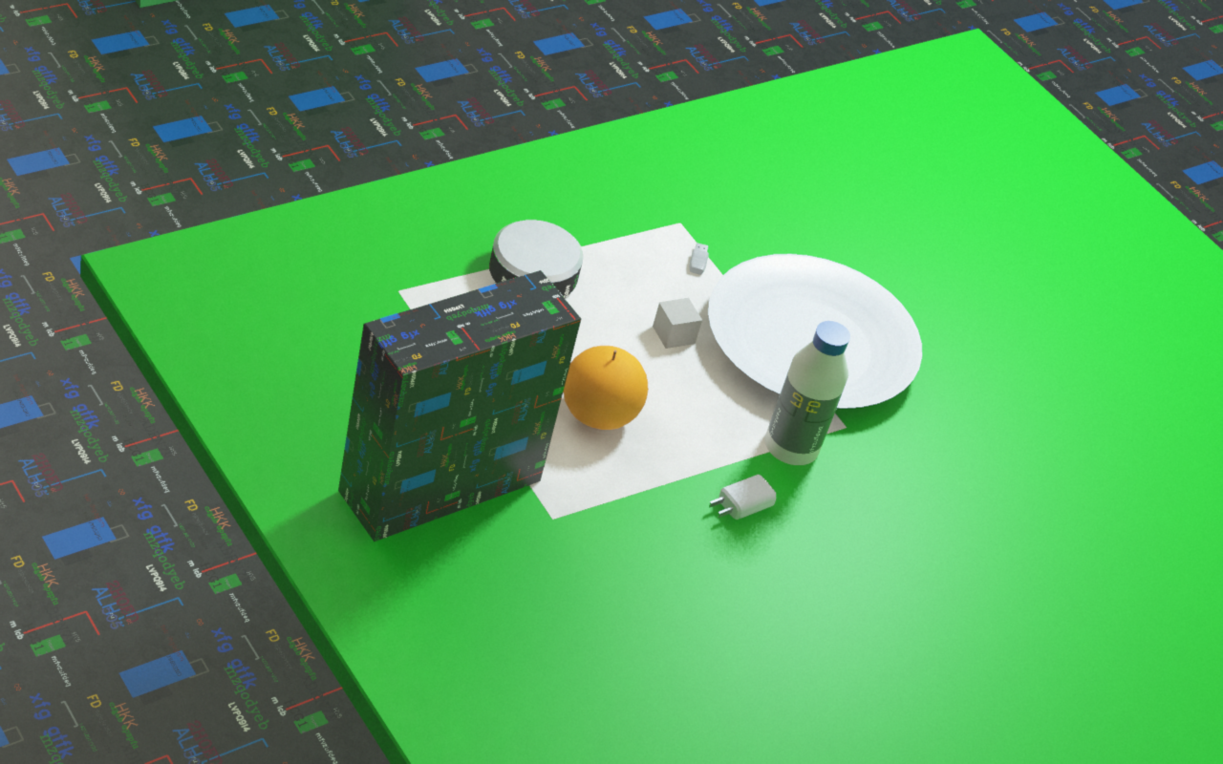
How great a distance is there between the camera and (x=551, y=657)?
5.376ft

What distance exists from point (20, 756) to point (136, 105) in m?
1.258

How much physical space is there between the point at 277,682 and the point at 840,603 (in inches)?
42.58

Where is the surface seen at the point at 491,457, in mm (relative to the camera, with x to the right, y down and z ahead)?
(-98, 62, 1699)

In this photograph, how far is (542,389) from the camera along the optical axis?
1.672 metres

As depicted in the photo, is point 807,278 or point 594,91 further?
point 594,91

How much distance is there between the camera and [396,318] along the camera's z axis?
5.229 feet

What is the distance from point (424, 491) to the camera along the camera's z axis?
1.677m

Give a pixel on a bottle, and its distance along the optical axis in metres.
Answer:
(809, 396), 1.784 metres

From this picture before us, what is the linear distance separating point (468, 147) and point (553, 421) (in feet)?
5.849

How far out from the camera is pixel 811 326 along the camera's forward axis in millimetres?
1973

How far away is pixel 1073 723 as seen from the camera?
1694mm

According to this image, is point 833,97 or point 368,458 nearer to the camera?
point 368,458

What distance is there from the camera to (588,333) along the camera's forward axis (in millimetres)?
1911

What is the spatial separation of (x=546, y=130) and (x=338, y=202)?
156.5 cm

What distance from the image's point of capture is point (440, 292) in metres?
1.912

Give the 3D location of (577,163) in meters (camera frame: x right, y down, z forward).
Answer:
(-0.034, -0.219, 2.085)

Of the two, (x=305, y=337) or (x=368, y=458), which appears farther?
(x=305, y=337)

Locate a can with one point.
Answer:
(536, 253)
